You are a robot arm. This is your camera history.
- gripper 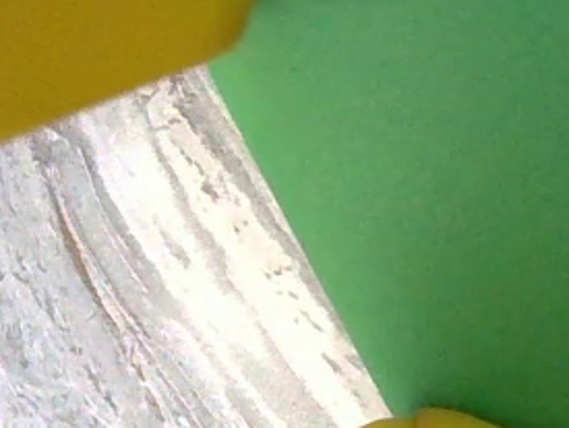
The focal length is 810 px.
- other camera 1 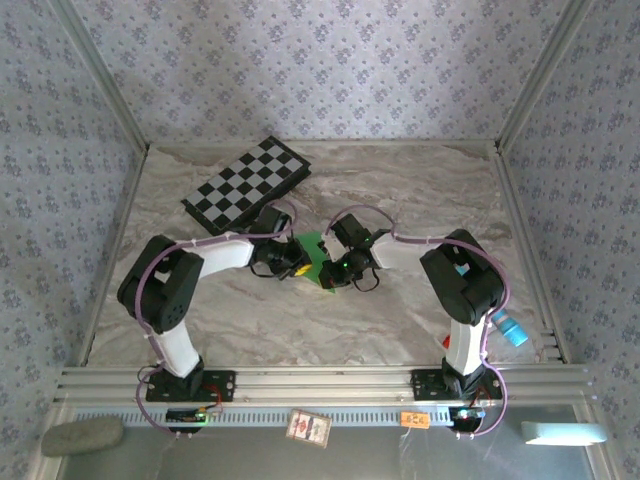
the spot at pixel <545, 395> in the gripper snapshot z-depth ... 8.3 cm
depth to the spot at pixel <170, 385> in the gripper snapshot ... 12.7 cm
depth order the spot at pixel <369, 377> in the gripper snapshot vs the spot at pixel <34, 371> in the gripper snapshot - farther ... The spot at pixel <34, 371> in the gripper snapshot
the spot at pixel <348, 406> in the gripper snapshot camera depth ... 10.4 cm
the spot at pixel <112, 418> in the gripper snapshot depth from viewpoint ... 14.0 cm
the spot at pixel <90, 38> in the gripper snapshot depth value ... 5.4 cm
